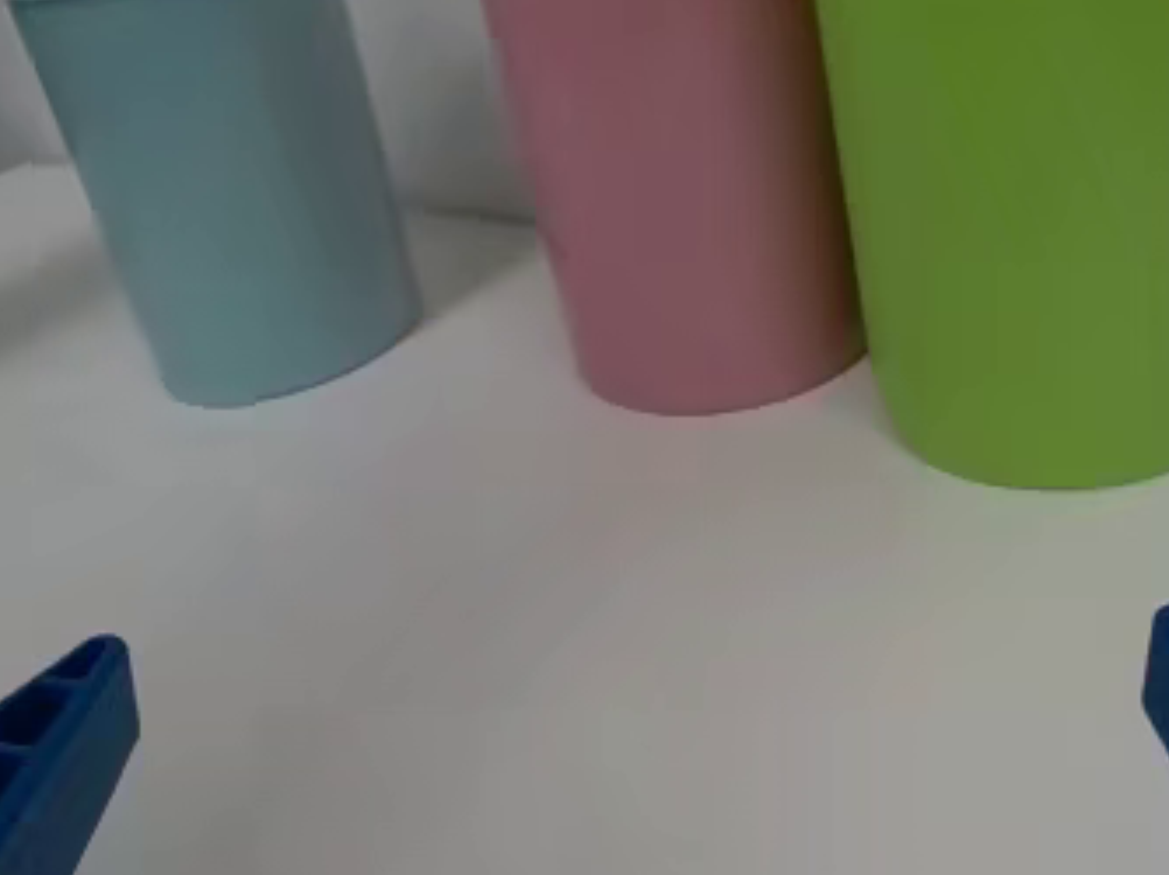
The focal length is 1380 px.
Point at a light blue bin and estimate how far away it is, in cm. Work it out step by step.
Pixel: (225, 127)
Endpoints: (89, 195), (371, 124)
Apparent size = √((371 - 89)² + (195 - 124)²) = 291 px
Actual size ≈ 13.7 cm
Depth = focal length · actual size / apparent size = 1380 · 13.7 / 291 = 65.0 cm
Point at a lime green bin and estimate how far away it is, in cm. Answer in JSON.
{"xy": [1048, 96], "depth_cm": 42.9}
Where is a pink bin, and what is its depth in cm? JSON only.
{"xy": [663, 71], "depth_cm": 51.9}
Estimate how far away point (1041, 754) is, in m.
0.404
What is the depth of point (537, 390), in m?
0.661
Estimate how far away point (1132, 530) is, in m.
0.486
